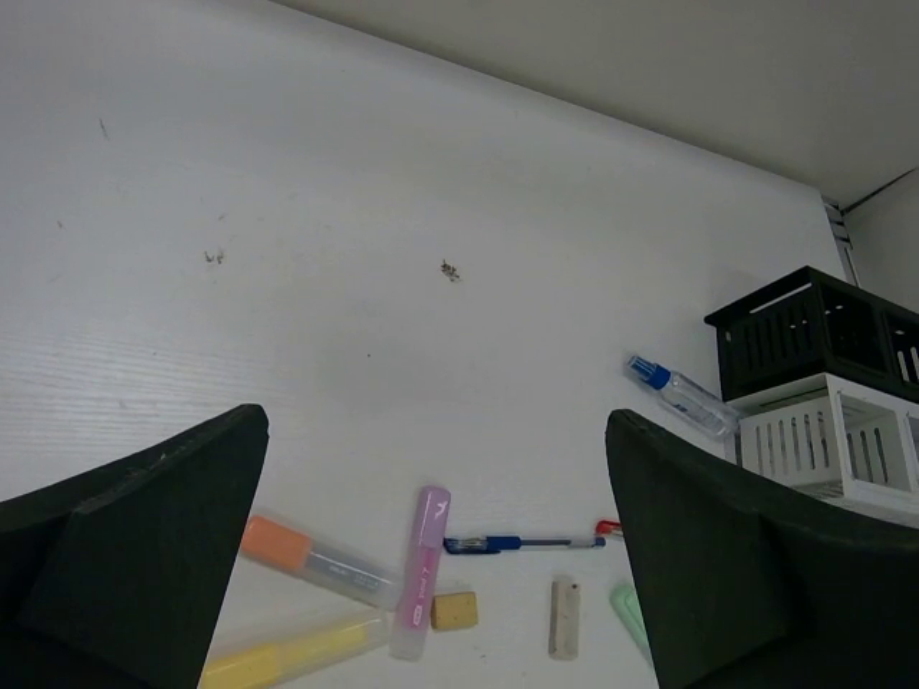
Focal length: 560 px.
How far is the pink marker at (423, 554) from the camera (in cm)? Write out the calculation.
Physical size ~ 12.1 cm
Opposite edges: (404, 659), (436, 485)
Apparent size = sqrt((436 - 404)**2 + (659 - 485)**2) = 177 px
Distance from the camera = focal length * physical size / apparent size = 560 * 12.1 / 177 = 38.3 cm
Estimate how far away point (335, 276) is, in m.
0.463
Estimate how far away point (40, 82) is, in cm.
42.1
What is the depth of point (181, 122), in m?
0.455
